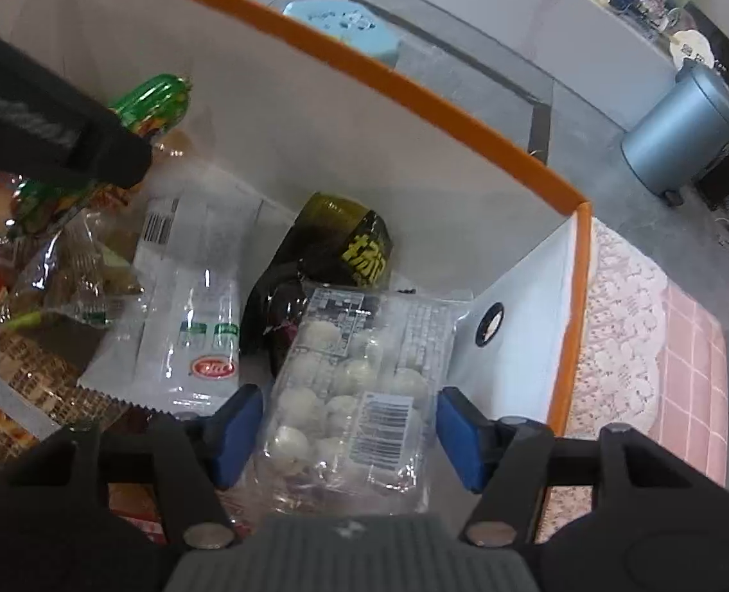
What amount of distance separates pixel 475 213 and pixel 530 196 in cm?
2.7

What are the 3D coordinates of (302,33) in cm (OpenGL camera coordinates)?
(-2.4, 10.3, -16.6)

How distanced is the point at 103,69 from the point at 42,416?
187mm

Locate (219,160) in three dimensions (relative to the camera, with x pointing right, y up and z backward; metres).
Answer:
(-0.076, 0.071, -0.238)

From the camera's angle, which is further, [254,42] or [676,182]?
[676,182]

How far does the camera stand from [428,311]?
0.490 ft

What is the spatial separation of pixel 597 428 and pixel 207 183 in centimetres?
27.3

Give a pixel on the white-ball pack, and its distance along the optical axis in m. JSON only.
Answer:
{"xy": [359, 397], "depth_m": 0.129}

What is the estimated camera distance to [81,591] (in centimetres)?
4.2

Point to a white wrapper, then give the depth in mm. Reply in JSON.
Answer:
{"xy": [195, 300], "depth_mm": 191}

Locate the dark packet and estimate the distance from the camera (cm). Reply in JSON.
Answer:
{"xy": [340, 249], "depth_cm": 20.2}

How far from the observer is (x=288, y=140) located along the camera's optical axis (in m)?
0.212

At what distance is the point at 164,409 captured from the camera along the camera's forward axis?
0.512 feet

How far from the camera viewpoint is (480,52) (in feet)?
4.041

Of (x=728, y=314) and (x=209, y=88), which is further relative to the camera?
(x=728, y=314)

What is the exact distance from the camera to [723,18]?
1.082m

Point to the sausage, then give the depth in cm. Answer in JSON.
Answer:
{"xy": [153, 101], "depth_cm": 15.5}

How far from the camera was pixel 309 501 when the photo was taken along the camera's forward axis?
11.9cm

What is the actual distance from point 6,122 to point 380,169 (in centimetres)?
15.7

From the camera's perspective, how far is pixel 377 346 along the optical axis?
13.9 centimetres

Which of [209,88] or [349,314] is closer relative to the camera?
[349,314]
